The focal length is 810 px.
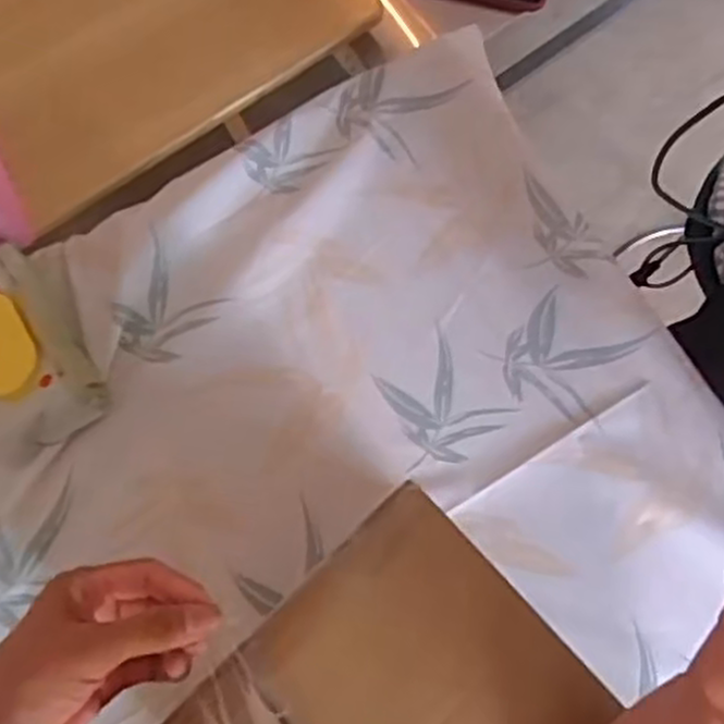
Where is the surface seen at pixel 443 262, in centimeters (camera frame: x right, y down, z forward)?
(7.6, -9.3, 73.7)

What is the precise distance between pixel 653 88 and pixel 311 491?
3.103 ft

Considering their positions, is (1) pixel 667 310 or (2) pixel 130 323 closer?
(2) pixel 130 323

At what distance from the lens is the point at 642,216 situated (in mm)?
1227

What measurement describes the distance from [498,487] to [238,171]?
1.226 feet

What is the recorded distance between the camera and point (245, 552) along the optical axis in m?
0.697

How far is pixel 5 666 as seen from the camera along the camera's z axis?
1.342 ft

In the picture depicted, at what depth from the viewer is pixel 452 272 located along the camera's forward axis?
736 millimetres

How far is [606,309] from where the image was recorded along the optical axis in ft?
2.368

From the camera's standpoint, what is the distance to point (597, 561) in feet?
2.270

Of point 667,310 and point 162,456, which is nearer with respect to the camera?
point 162,456

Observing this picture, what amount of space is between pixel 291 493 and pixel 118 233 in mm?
289

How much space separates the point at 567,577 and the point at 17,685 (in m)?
0.447

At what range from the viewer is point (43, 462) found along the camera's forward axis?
2.321 feet

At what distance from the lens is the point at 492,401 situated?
715mm

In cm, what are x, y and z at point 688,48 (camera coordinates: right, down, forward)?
(53.5, -51.4, 127.5)

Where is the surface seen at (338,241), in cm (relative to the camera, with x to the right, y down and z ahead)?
(-2.2, -11.4, 74.4)

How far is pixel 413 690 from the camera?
1.405 ft

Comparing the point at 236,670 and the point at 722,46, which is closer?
the point at 236,670

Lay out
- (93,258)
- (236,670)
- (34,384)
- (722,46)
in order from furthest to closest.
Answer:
(722,46) > (93,258) > (34,384) > (236,670)

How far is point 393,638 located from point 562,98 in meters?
1.053

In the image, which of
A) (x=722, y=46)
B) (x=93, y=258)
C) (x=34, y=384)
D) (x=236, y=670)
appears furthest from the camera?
(x=722, y=46)

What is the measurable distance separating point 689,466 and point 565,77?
789 mm
